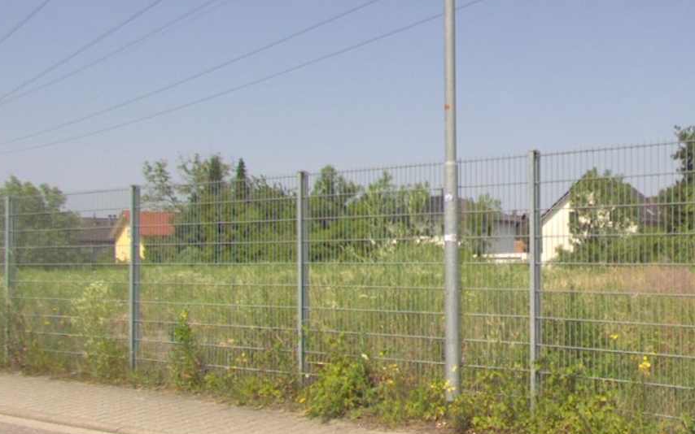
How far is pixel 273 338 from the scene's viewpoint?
8680 mm

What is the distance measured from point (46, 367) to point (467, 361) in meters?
4.95

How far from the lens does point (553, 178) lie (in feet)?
19.1

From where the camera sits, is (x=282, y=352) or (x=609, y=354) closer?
(x=609, y=354)

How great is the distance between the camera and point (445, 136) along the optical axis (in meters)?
6.32

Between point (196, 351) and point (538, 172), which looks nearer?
point (538, 172)

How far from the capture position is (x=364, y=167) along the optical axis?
23.4 feet

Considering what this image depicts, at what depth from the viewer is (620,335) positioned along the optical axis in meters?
5.60

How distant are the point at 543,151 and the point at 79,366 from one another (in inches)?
247

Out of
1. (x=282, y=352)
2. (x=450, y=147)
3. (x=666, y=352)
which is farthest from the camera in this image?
(x=282, y=352)

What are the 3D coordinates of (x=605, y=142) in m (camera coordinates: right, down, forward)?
(1.78, -0.51, 5.40)

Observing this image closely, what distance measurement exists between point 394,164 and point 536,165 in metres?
1.47

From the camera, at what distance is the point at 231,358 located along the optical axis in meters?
8.43

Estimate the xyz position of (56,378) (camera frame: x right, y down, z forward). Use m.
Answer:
(-3.17, 1.76, 9.83)

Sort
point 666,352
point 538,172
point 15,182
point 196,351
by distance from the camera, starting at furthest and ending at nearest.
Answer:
point 15,182
point 196,351
point 538,172
point 666,352

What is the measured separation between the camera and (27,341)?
10647mm

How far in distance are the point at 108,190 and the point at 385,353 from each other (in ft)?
13.0

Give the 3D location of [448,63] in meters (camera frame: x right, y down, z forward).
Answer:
(0.80, -1.17, 6.32)

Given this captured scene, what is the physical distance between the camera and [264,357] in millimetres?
9232

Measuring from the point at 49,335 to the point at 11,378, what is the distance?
646 mm

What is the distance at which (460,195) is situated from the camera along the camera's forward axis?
635 cm

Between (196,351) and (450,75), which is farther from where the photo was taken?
(196,351)

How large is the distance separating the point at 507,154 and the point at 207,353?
4885 mm
